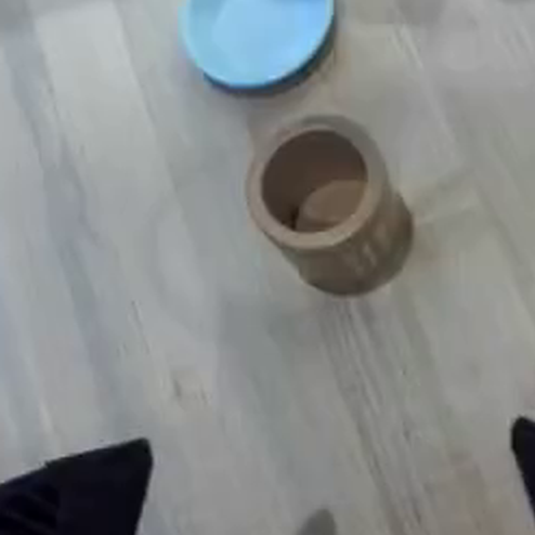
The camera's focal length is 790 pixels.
From the image, the width of the brown cup is estimated at 5.2 centimetres.
The range from the camera to the light blue plate is 39.6 centimetres.
Along its longest axis, the brown cup measures 8.0 centimetres.
From the brown cup at pixel x=319, y=152 to the light blue plate at pixel x=256, y=31 it is 10.3 centimetres.
